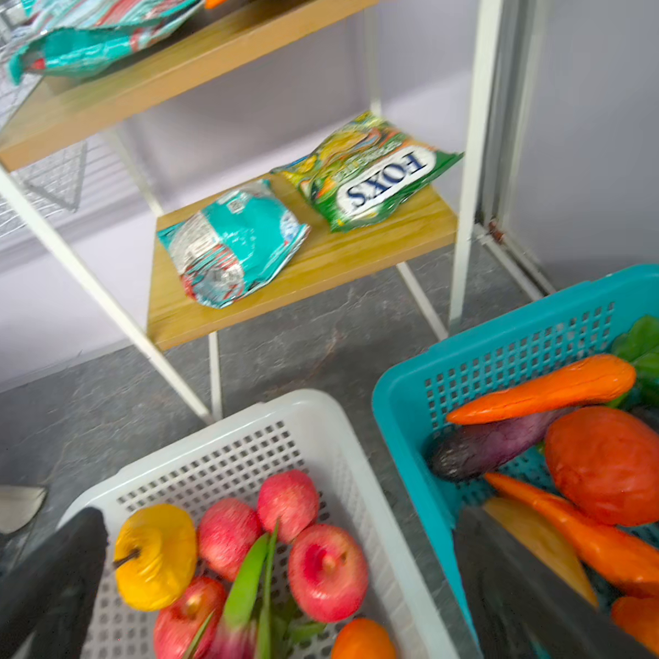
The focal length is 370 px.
* **hand lateral shift for the white perforated plastic basket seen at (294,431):** 0.017 m to the right.
* **forward fingertip travel left to the white perforated plastic basket:** 0.191 m.
